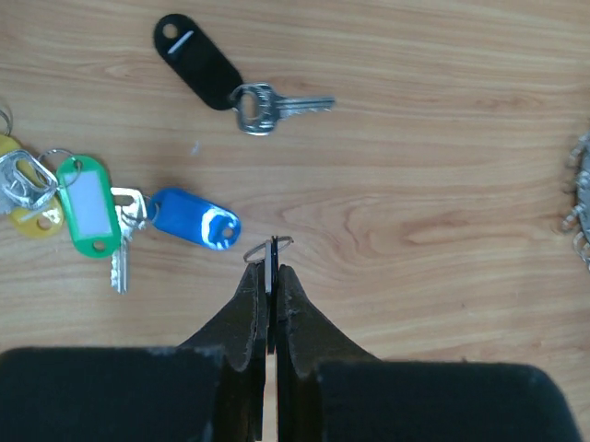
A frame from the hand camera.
> Is the spot at pixel column 413, row 78 further back in the scene than the spot at pixel column 191, row 216? Yes or no?
Yes
> how about the spot at pixel column 234, row 180, is it farther than 0.29 meters from the camera
Yes or no?
No
> So how far away from us is the black tag @ column 195, row 61 in this picture, in metres?
0.179
> I want to know how far the black tag @ column 195, row 61 is from the spot at pixel column 299, row 66. Use metres.
0.052
> What distance separates the spot at pixel column 516, row 263 from the camera, in metres?
0.291
> Could you estimate how far the spot at pixel column 102, row 66 is from the camera, in metres?
0.169
> How far is the spot at pixel column 417, row 317 from me, looking through this camera, in metres?
0.269
> what is distance of the spot at pixel column 299, row 66 to the camera
Use metres.
0.201
